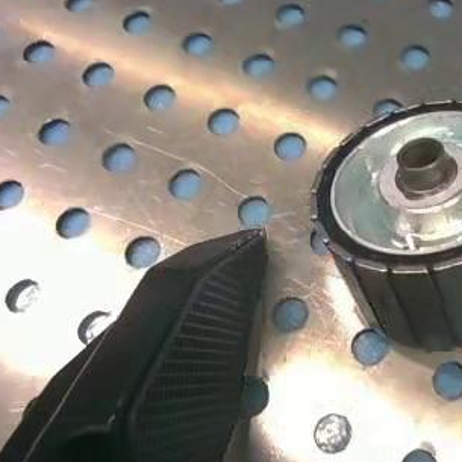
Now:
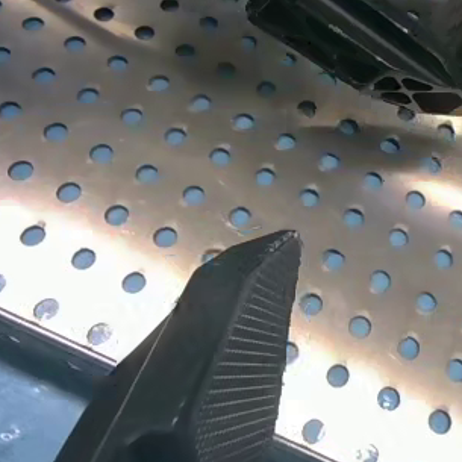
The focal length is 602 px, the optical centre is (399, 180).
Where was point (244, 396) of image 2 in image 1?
on the gripper
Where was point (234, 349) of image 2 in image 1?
on the gripper
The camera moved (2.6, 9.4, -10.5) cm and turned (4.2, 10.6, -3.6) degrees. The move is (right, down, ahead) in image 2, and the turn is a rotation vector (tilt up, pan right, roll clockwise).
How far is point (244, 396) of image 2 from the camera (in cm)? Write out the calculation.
Match in image 1: it moves with the camera, so can't triangulate
Depth ≈ 7.5 cm
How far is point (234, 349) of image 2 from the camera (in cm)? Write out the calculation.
Match in image 1: it moves with the camera, so can't triangulate
Depth ≈ 7.3 cm
